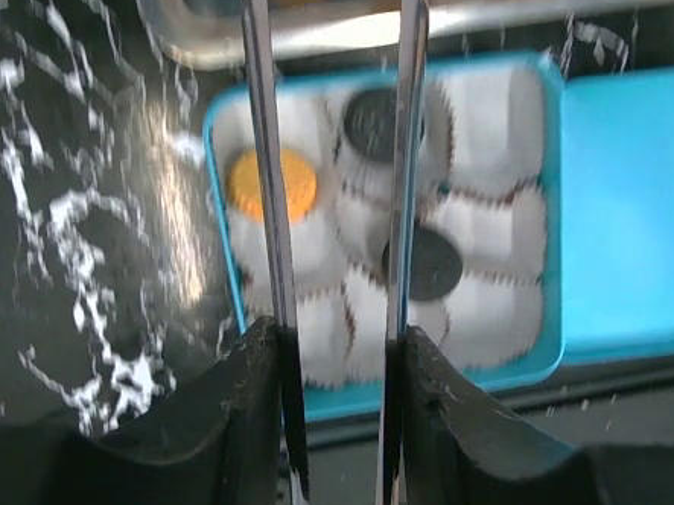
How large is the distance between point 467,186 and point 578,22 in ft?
0.389

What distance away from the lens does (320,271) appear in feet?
1.136

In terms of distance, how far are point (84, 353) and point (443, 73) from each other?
27.7 centimetres

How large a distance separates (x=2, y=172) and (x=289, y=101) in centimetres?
16.9

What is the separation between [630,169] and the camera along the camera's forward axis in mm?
371

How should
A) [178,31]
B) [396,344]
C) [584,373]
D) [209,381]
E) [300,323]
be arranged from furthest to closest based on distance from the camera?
[584,373] → [300,323] → [178,31] → [396,344] → [209,381]

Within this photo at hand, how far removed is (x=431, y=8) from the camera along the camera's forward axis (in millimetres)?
328

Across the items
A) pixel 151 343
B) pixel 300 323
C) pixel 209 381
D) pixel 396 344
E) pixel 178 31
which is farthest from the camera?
pixel 151 343

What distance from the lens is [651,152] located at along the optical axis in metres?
0.369

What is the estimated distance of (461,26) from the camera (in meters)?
0.335

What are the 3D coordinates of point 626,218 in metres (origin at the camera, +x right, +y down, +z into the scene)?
(0.189, -0.022, 0.381)

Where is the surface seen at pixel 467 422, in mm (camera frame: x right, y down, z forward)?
(18, 23, 80)

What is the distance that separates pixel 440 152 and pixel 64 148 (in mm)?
213

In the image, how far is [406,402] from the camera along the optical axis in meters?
0.089

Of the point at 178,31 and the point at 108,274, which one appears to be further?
the point at 108,274

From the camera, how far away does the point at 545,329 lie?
1.189ft

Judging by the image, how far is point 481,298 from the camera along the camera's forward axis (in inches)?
14.19

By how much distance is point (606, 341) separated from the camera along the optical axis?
40.9cm

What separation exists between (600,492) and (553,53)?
0.361 m

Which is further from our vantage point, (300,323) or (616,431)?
(616,431)

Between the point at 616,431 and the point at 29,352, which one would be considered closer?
the point at 29,352

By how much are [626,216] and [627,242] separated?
1.8 cm

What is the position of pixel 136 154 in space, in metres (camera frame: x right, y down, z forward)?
(-0.115, -0.057, 0.344)
